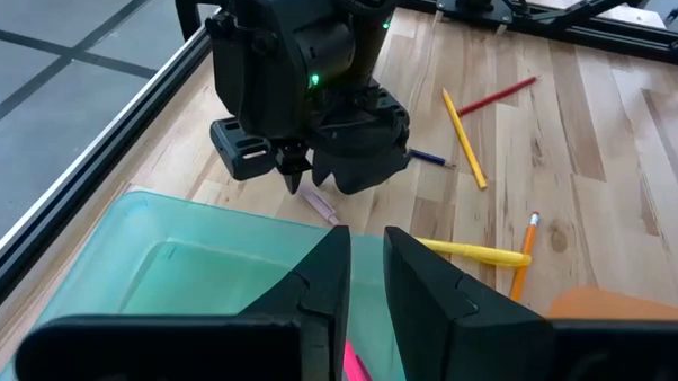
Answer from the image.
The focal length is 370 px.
From which side should air be blown at the translucent green plastic bin seen at (180, 256) to move it toward the photo's middle, left or right?
Answer:
left
With sorted(objs, key=lambda o: o.x), would the yellow pen seen at (492, 256) appear after or before a detection at the image's centre column?
Answer:
after
If the gripper slid straight sideways into the orange pencil seen at (518, 284), which side of the orange pencil seen at (518, 284), as the camera sees it, would take the hit, left or right?
Answer:
left
